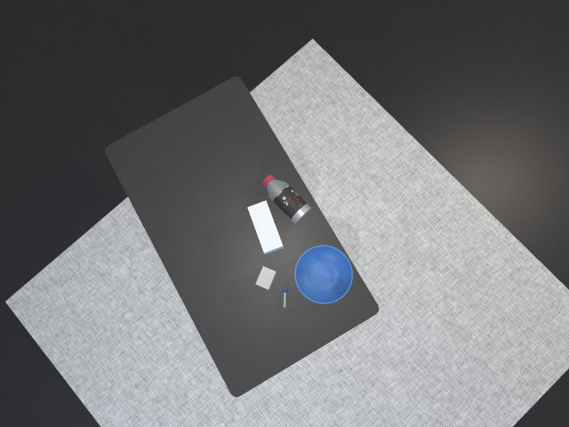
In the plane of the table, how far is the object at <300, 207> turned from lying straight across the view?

46°

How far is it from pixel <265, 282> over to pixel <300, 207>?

18.9 centimeters

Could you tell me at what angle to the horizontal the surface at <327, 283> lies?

1°

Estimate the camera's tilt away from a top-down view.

10°

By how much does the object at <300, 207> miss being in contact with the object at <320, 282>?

6.8 centimeters

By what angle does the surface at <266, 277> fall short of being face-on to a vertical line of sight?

1°

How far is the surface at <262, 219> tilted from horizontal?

0°

